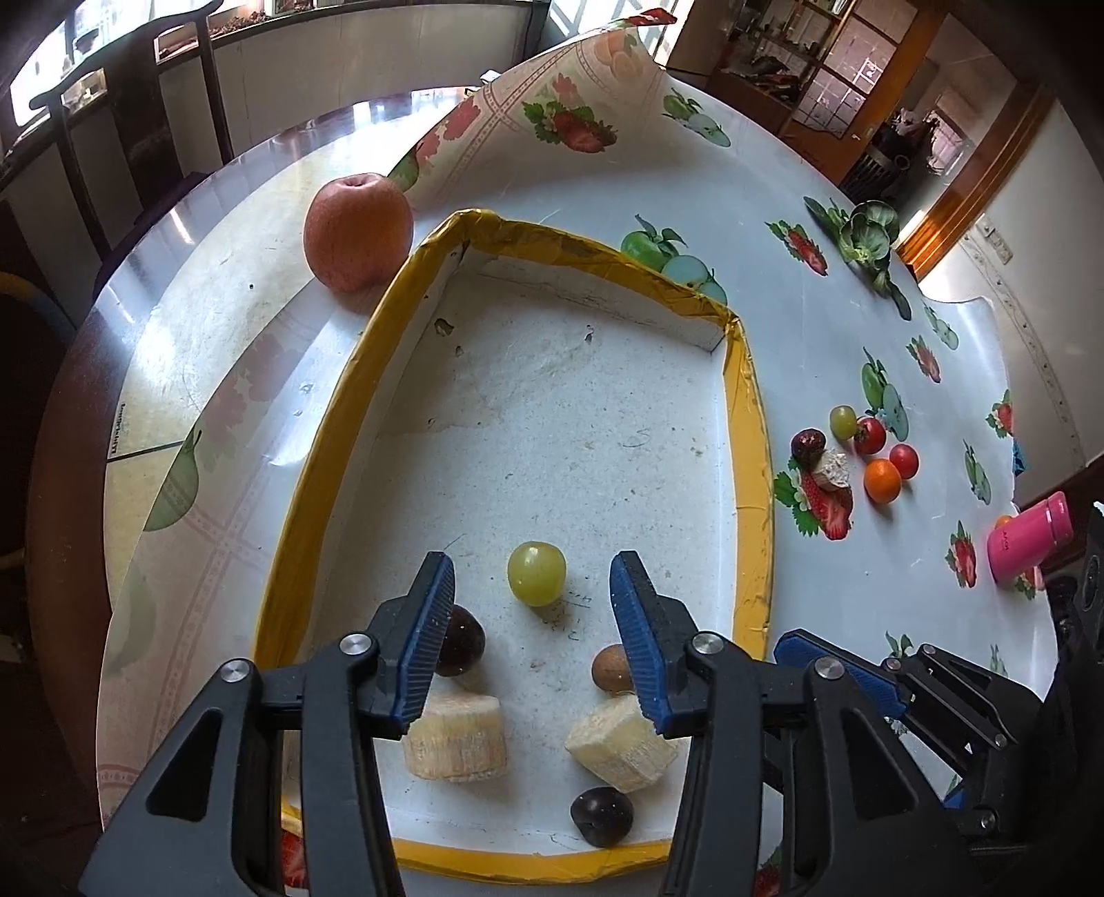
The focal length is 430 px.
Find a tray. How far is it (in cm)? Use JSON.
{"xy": [749, 428], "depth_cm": 20.7}
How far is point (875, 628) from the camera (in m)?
0.203
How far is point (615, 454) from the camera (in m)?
0.216
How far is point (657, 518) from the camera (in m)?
0.205
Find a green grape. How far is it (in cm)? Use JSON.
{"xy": [537, 573], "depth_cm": 16.1}
